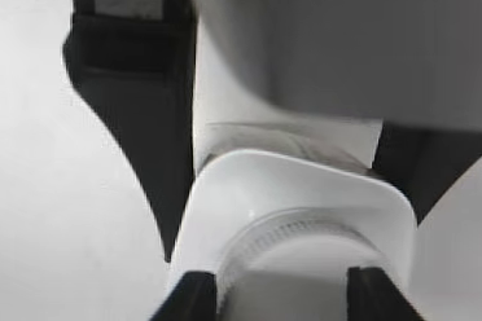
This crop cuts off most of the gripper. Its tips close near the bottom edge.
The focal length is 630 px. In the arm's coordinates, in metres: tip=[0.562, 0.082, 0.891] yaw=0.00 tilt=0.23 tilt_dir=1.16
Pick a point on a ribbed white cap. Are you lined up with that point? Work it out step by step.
Ribbed white cap: at (281, 320)
Where the gripper would land: (284, 319)
Error right in the picture ≈ -0.002 m
Error up in the picture ≈ 0.004 m
Picture right, in the arm's axes = (cos(yaw), sin(yaw)) = (cos(0.00), sin(0.00)) = (1.000, 0.000)
Picture up, in the arm's axes = (-sin(yaw), cos(yaw)) = (0.000, 1.000)
Move = error right × picture right + error up × picture up = -0.002 × (1.000, 0.000) + 0.004 × (0.000, 1.000) = (-0.002, 0.004) m
New position = tip + move = (0.562, 0.082) + (-0.002, 0.004) = (0.560, 0.086) m
Length of the move = √((-0.002)² + 0.004²) = 0.004 m
Lined up (within 0.02 m)? 0.004 < 0.02, so yes
